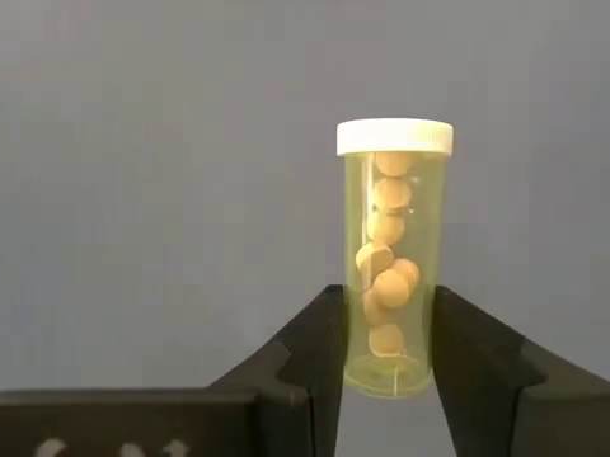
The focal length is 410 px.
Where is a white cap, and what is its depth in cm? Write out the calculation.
Pixel: (366, 135)
Edge pixels: (337, 137), (451, 137)
Size in pixels = 451 - 337 = 114 px
True size ~ 2.5 cm
Distance from the camera = focal length * true size / size in pixels = 410 * 2.5 / 114 = 9.0 cm
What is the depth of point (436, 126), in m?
0.09
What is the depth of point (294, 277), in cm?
15.8
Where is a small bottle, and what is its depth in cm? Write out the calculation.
Pixel: (394, 151)
Edge pixels: (394, 118), (394, 396)
Size in pixels = 396 - 118 = 278 px
True size ~ 6.1 cm
Distance from the camera = focal length * true size / size in pixels = 410 * 6.1 / 278 = 9.0 cm
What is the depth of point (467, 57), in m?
0.15
